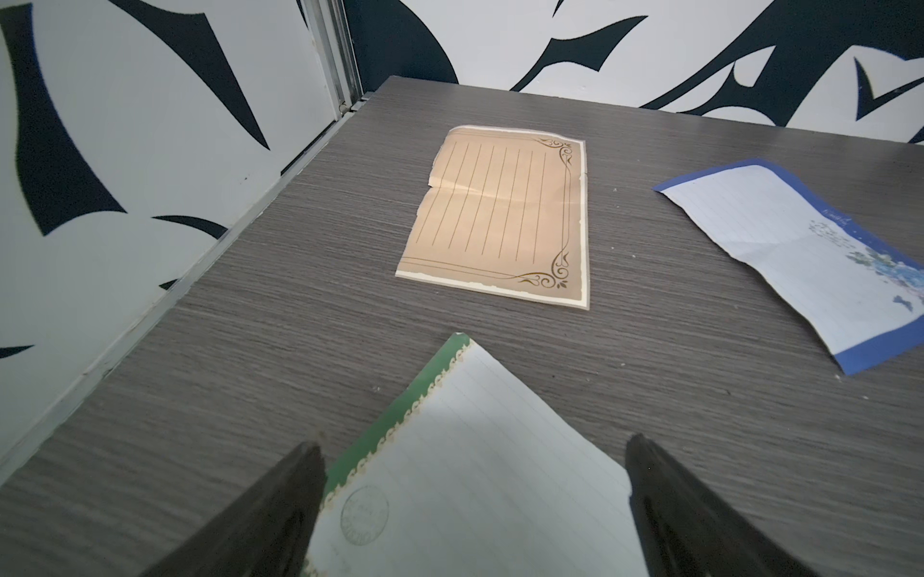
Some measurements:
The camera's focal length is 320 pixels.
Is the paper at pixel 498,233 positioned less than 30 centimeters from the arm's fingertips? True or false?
true
